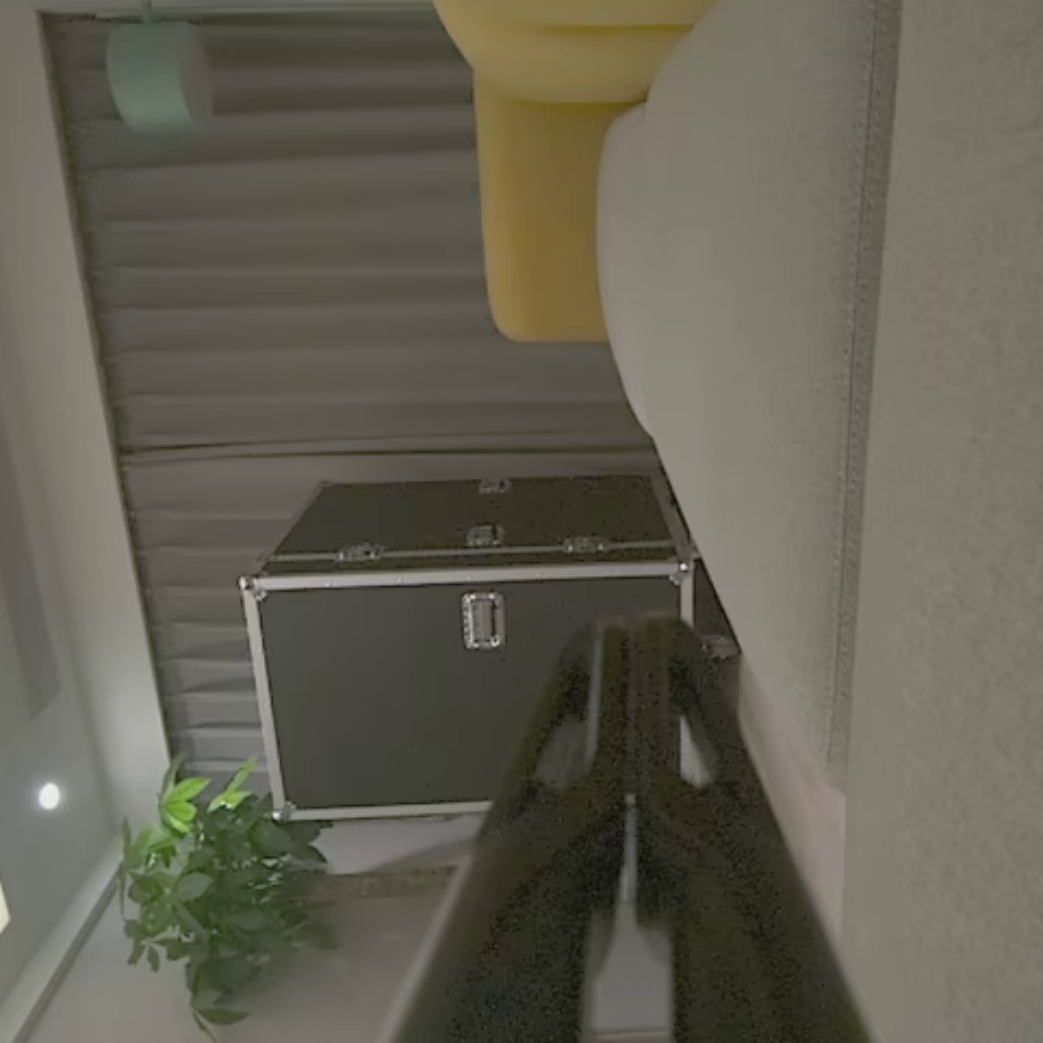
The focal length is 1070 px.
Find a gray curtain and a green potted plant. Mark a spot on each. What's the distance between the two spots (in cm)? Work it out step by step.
Gray curtain: at (317, 287), depth ≈ 357.5 cm
Green potted plant: at (209, 881), depth ≈ 331.8 cm
Difference in the image plane ≈ 193.5 cm
Depth difference = 357.5 − 331.8 = 25.7 cm
Straight-line distance = √(difference in the image plane² + depth difference²) = √(193.5² + 25.7²) = 195.2 cm
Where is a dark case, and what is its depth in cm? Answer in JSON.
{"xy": [469, 679], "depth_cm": 285.9}
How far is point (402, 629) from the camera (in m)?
2.801
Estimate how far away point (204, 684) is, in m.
4.044
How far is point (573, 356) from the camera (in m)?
3.669
